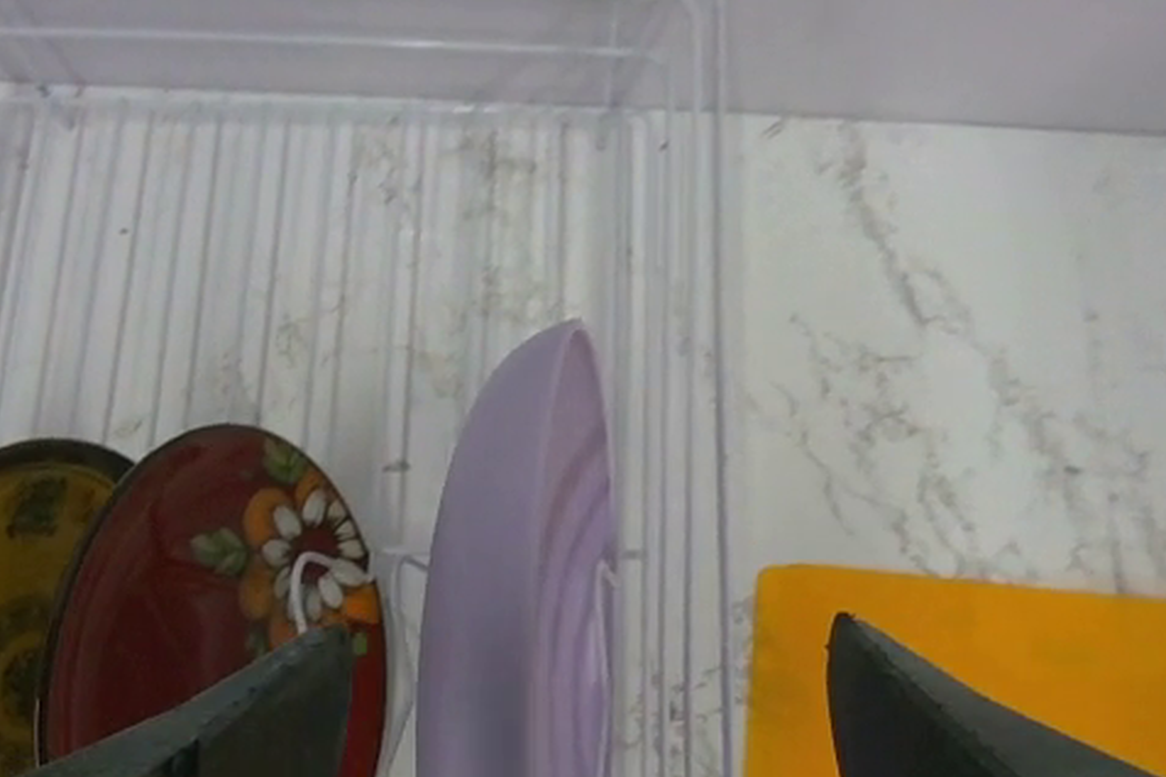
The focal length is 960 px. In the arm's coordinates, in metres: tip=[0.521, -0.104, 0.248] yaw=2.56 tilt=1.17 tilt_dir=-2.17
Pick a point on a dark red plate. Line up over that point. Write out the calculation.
Dark red plate: pixel (177, 592)
Spot straight below the gripper: (569, 745)
Offset right in the image: about -0.113 m
Offset up in the image: about 0.035 m
Image right, in the arm's axes = (cos(yaw), sin(yaw)) = (cos(2.56), sin(2.56)) = (-0.836, 0.549)
Image up, in the arm's axes = (-sin(yaw), cos(yaw)) = (-0.549, -0.836)
Move = offset right * image right + offset up * image up = -0.113 * (-0.836, 0.549) + 0.035 * (-0.549, -0.836) = (0.075, -0.091) m
New position = tip + move = (0.521, -0.104) + (0.075, -0.091) = (0.596, -0.195) m
Length of the move = sqrt(0.075^2 + (-0.091)^2) = 0.118 m
Already lined up (within 0.02 m)? 0.118 >= 0.02, so no
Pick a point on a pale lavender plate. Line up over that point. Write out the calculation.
Pale lavender plate: pixel (514, 648)
Spot straight below the gripper: (569, 745)
Offset right in the image: about -0.012 m
Offset up in the image: about 0.004 m
Image right, in the arm's axes = (cos(yaw), sin(yaw)) = (cos(2.56), sin(2.56)) = (-0.836, 0.549)
Image up, in the arm's axes = (-sin(yaw), cos(yaw)) = (-0.549, -0.836)
Move = offset right * image right + offset up * image up = -0.012 * (-0.836, 0.549) + 0.004 * (-0.549, -0.836) = (0.008, -0.010) m
New position = tip + move = (0.521, -0.104) + (0.008, -0.010) = (0.529, -0.114) m
Length of the move = sqrt(0.008^2 + (-0.010)^2) = 0.013 m
Already lined up (within 0.02 m)? 0.013 < 0.02, so yes
